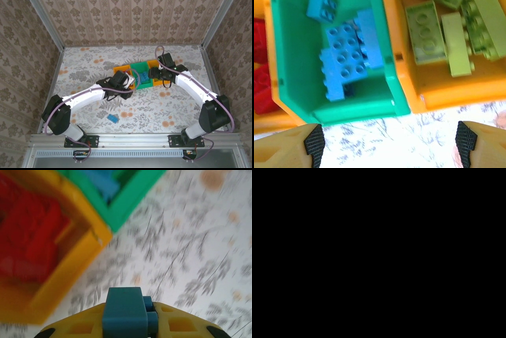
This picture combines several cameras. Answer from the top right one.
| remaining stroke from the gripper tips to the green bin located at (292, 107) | 0.091 metres. |
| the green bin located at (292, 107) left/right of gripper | Left. |
